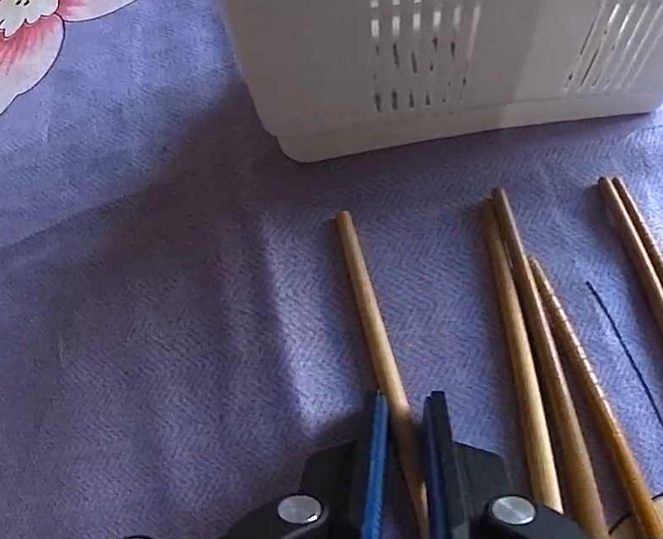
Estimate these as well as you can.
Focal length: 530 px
How far away from the viewer does point (431, 68) sit?
A: 117 mm
B: 78 mm
A
Camera-wise, point (46, 2) or point (12, 412), which is closer?
A: point (46, 2)
B: point (12, 412)
B
What's the depth to point (33, 71)?
A: 287 mm
B: 189 mm
C: 125 mm
B
depth from camera for point (296, 144)
A: 372 mm
B: 144 mm
C: 232 mm
D: 597 mm
B
What is the depth value of point (28, 426)?
A: 136 mm
B: 22 mm
C: 75 mm
D: 41 mm
A
what's the real distance point (296, 144) to point (525, 466)
A: 166 mm
B: 259 mm
C: 106 mm
D: 406 mm
C
